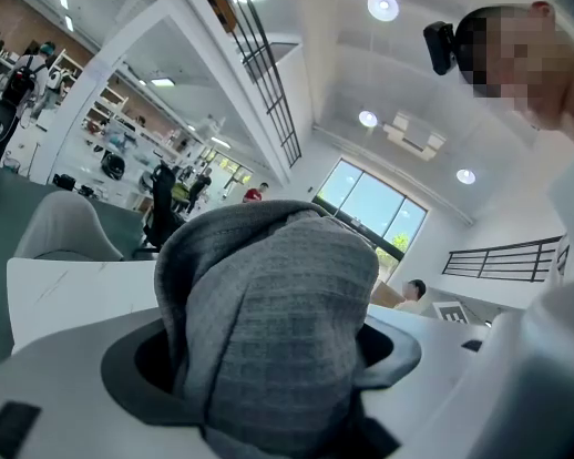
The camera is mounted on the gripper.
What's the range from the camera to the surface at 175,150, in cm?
215.6 cm.
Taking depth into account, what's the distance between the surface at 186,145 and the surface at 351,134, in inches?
199.8 in.
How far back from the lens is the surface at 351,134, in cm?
502.6 cm.
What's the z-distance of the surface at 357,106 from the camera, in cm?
440.9 cm.
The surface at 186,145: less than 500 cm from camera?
Yes.
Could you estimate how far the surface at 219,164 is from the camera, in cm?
612.9 cm.
